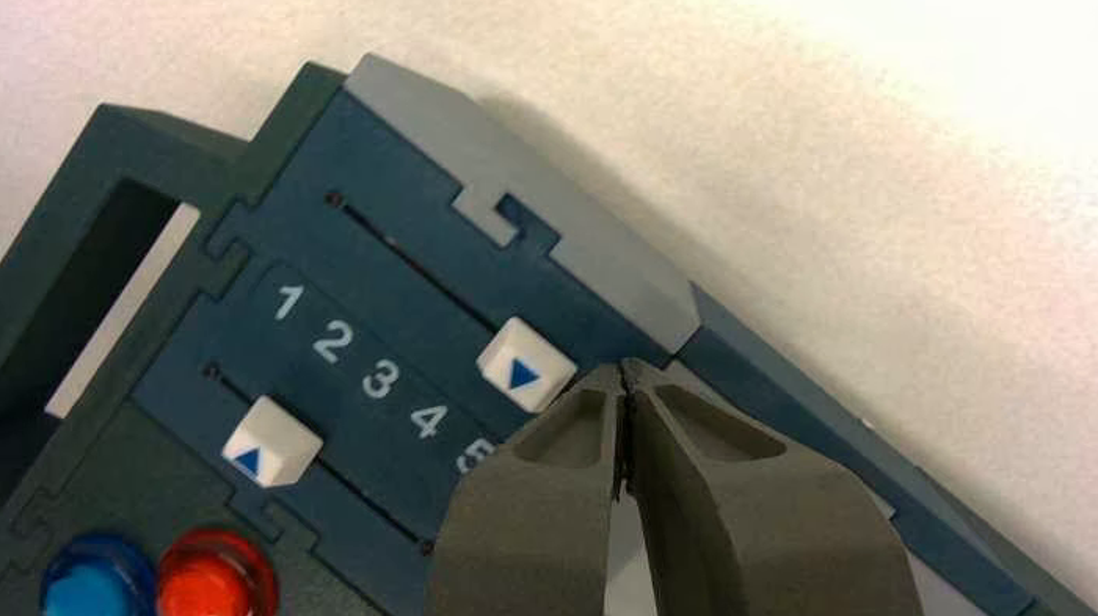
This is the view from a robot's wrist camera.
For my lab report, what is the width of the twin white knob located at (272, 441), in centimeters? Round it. 2
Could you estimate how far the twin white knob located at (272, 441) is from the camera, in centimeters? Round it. 15
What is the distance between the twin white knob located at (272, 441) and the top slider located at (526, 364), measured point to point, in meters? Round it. 0.06
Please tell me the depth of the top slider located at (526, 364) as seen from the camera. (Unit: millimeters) 143
